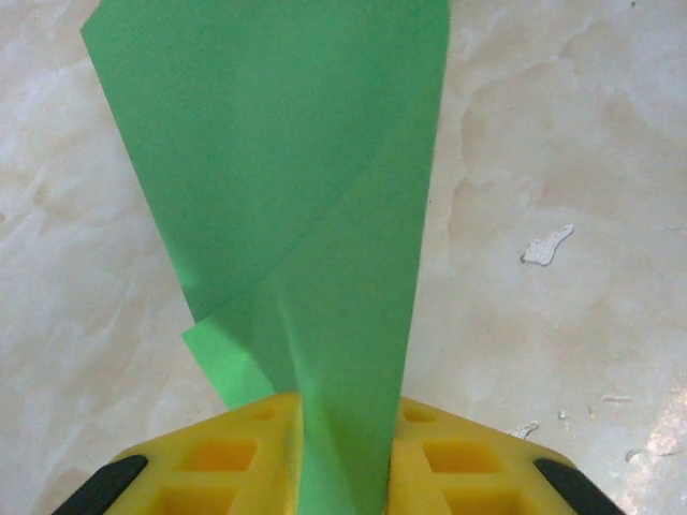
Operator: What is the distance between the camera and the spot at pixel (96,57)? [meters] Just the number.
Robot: 0.162
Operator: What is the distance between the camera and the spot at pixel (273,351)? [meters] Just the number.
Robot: 0.109
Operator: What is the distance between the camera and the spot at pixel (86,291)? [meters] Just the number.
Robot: 0.138
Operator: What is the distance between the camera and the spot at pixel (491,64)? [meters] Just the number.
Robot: 0.136
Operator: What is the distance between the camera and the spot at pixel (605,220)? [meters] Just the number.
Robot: 0.119
